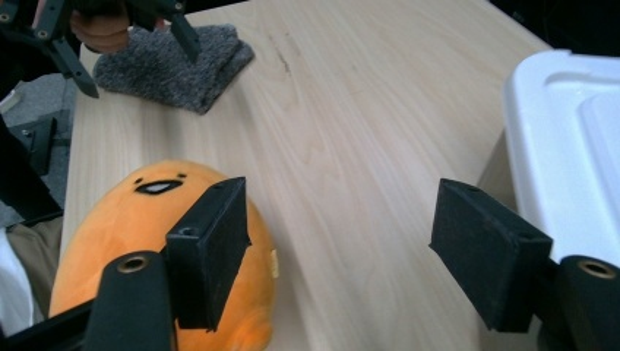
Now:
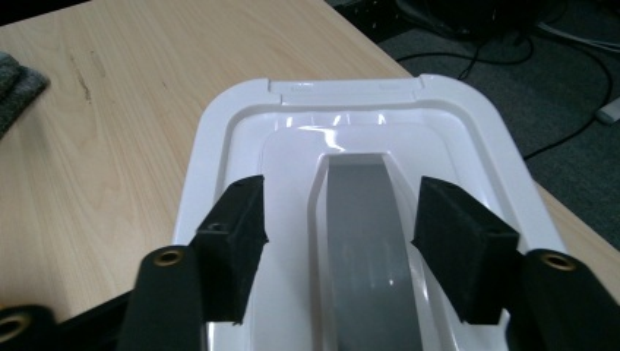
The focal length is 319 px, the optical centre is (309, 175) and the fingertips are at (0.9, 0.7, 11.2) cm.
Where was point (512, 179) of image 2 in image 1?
out of view
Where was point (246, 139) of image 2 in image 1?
[556, 101]
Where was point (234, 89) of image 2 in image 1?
[536, 56]
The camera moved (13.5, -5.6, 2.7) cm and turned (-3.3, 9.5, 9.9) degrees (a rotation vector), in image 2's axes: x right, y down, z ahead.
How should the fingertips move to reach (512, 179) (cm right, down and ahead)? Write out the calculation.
Same point in image 1: out of view, so can't triangulate
Depth by eye: about 15.9 cm
Right of the camera = (x - centre x) * depth / focal length = (512 - 309) * 15.9 / 319 = 10.1 cm
Down from the camera = (y - centre y) * depth / focal length = (179 - 175) * 15.9 / 319 = 0.2 cm
From the fingertips = (right, down, depth) - fingertips = (10.1, 0.2, 15.9) - (0.9, 0.7, 11.2) = (9.2, -0.5, 4.7) cm
Would closing now pinch that exact spot? no
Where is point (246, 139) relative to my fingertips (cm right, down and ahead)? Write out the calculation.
Same point in image 1: (556, 101)
Lens distortion: small
Corrected for the turn = (556, 101) rotated by (3.3, -9.5, -9.9) degrees = (468, 56)
Shift in x = 468 - 246 = 222 px
Pixels from centre = 468 - 309 = 159 px
Depth = (focal length * move right - pixels from centre * move ahead) / shift = (319 * 13.5 - 159 * 2.7) / 222 = (4306.5 - 429.3) / 222 = 3877.2 / 222 = 17.5 cm
Right of the camera = (x - centre x) * depth / focal length = (246 - 309) * 17.5 / 319 = -3.5 cm
Down from the camera = (y - centre y) * depth / focal length = (139 - 175) * 17.5 / 319 = -2.0 cm
From the fingertips = (right, down, depth) - fingertips = (-3.5, -2.0, 17.5) - (0.9, 0.7, 11.2) = (-4.4, -2.7, 6.3) cm
Would closing now pinch that exact spot? no
